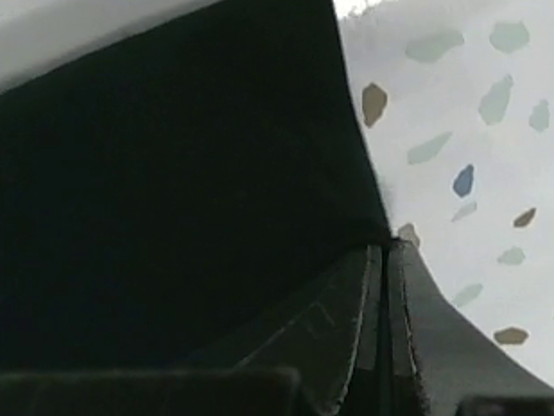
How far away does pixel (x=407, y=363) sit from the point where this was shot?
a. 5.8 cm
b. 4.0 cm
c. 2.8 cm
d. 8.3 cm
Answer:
d.
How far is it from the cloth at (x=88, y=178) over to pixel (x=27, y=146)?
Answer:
1.7 cm.
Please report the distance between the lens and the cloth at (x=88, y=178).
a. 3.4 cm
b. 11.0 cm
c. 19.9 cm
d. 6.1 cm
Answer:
c.
